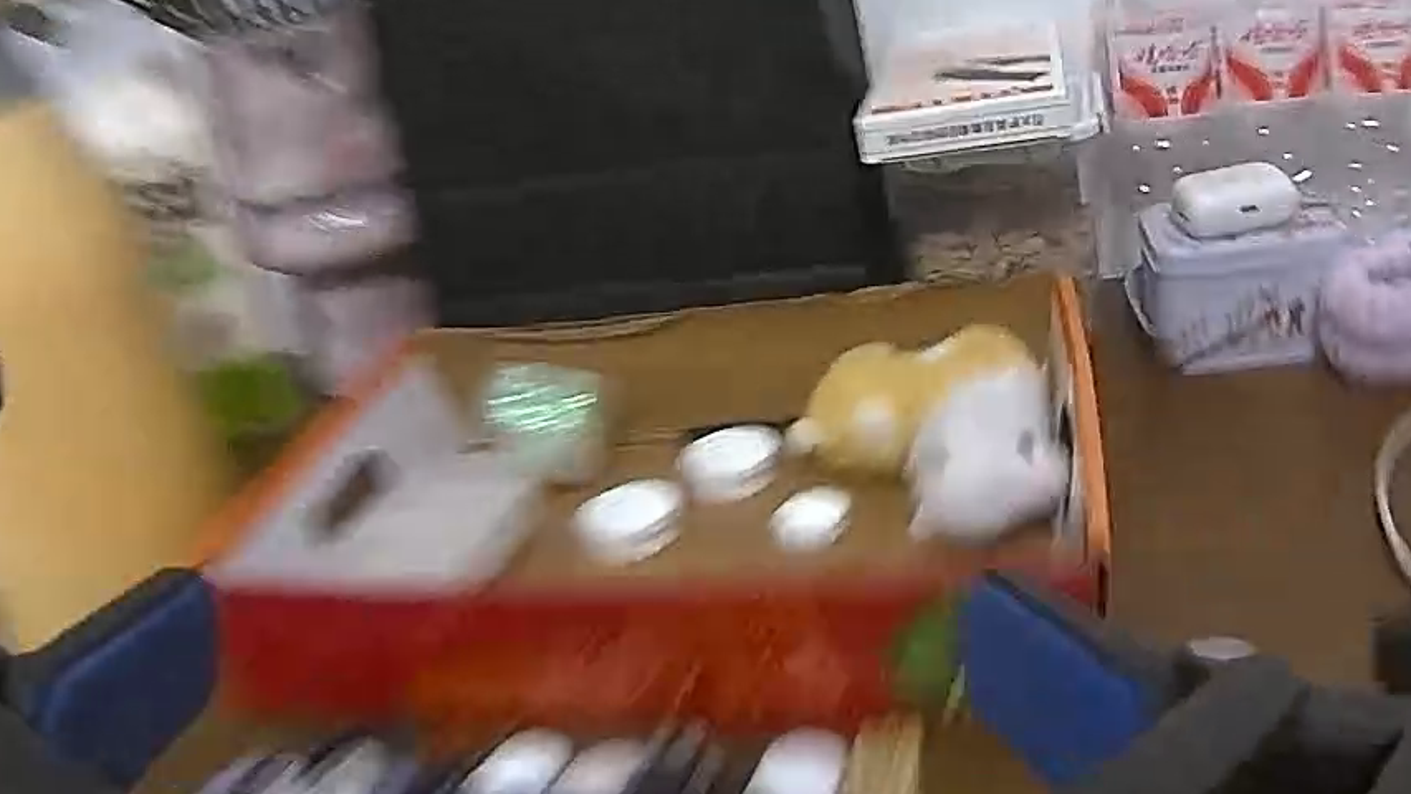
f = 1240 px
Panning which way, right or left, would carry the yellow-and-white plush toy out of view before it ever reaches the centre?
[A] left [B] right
[A] left
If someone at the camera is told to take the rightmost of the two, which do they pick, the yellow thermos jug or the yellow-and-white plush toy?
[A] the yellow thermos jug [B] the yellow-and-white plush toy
[B] the yellow-and-white plush toy
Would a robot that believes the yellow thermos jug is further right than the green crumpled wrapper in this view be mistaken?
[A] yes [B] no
[A] yes
